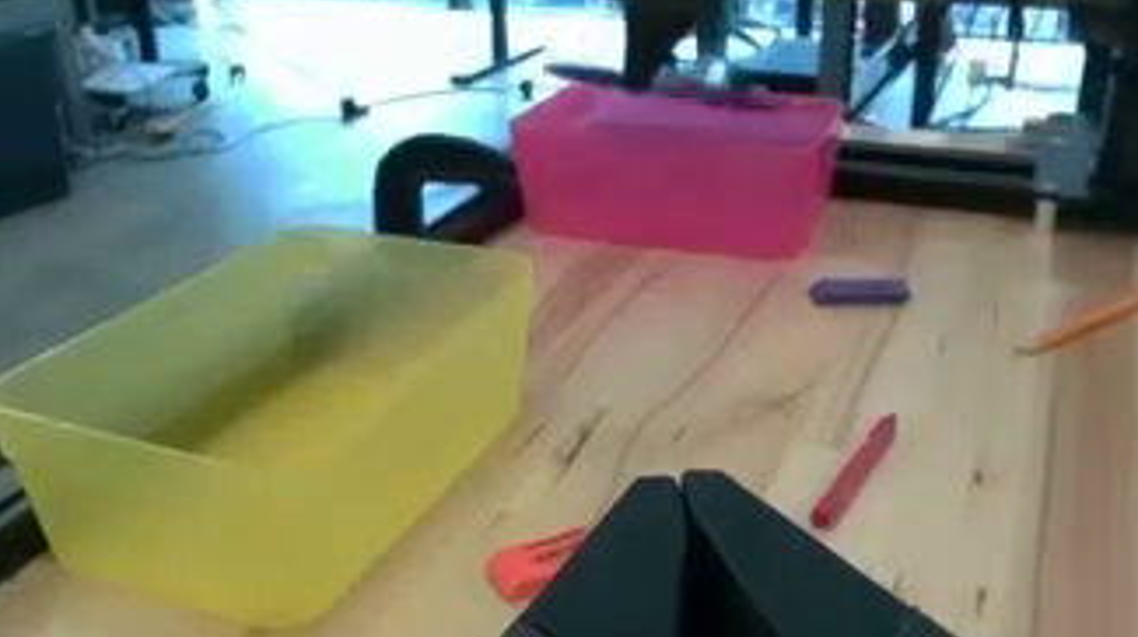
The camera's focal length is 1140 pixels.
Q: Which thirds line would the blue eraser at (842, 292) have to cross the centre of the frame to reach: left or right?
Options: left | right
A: left
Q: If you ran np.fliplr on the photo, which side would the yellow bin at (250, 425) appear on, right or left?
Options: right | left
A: right
